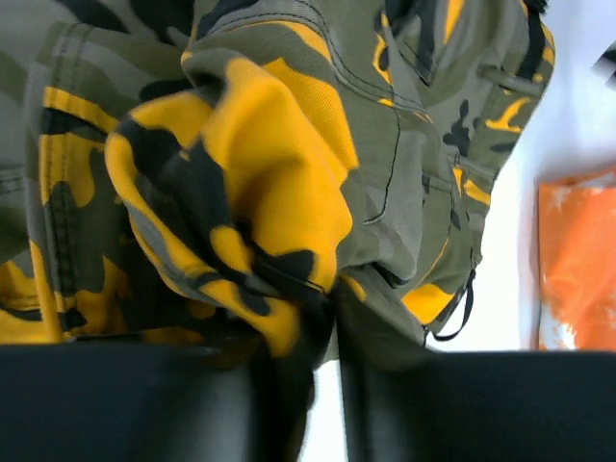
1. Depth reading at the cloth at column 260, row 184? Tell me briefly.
Looks like 11.0 centimeters.
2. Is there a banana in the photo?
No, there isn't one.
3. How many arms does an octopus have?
Eight arms
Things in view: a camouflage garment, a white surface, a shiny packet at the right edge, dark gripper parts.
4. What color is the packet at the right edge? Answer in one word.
Orange
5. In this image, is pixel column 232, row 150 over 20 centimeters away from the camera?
no
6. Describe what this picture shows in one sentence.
A dark gripper is bunching up camouflage-patterned fabric in green, yellow and black on a white surface, with part of an orange packet at the right.
